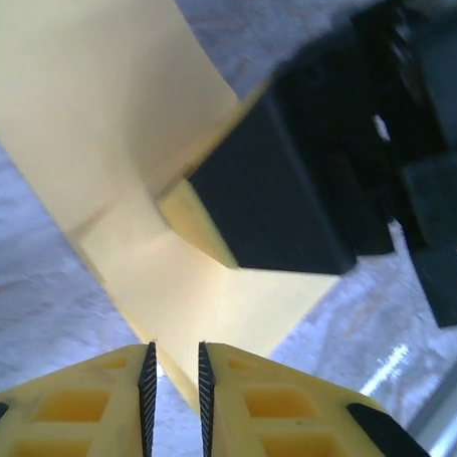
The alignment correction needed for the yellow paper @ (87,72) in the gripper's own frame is 3.5 cm to the left and 5.6 cm up.
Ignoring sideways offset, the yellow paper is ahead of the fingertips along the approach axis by 9.3 cm.
